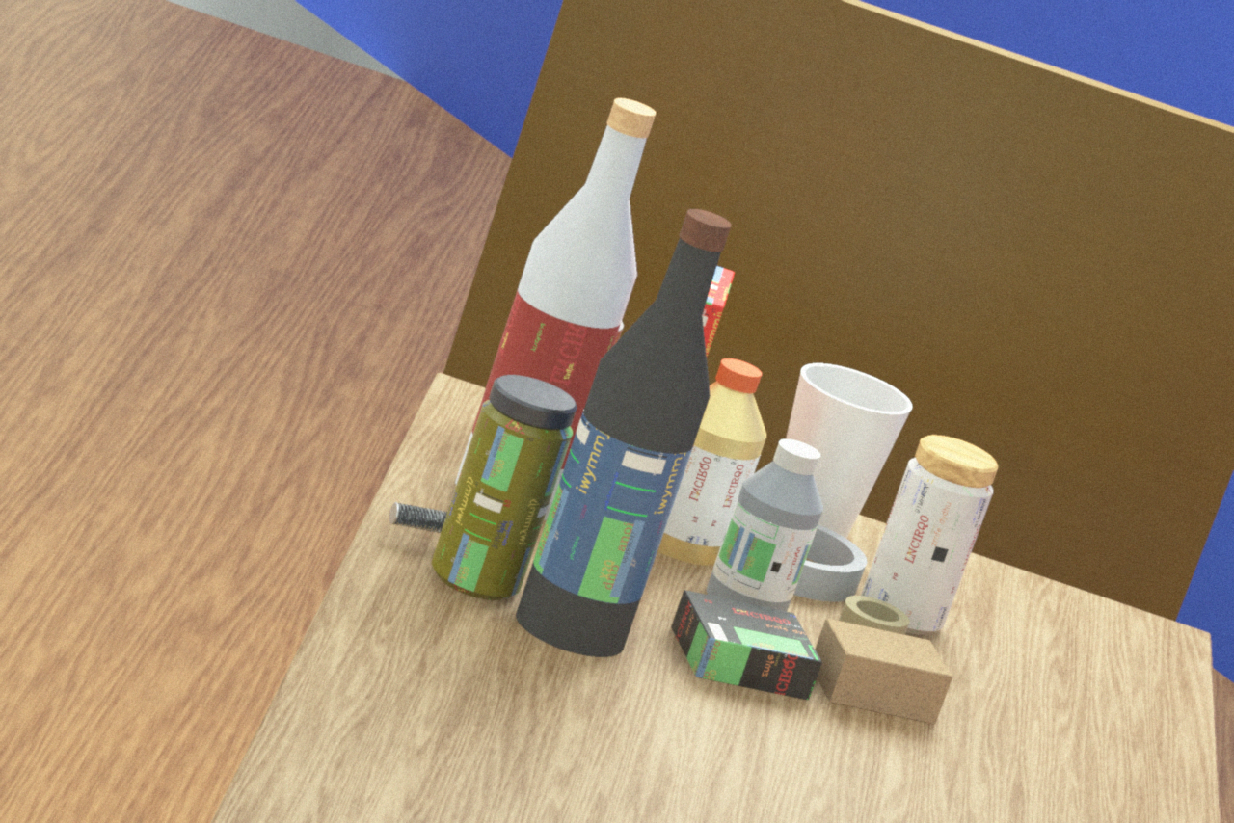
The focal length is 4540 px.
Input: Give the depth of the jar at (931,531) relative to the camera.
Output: 3.19 meters
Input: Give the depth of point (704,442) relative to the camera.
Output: 3.19 meters
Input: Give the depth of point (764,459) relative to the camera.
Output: 3.74 meters
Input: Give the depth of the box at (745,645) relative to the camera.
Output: 3.02 meters
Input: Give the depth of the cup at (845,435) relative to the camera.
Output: 3.31 meters
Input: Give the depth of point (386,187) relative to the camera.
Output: 7.19 meters
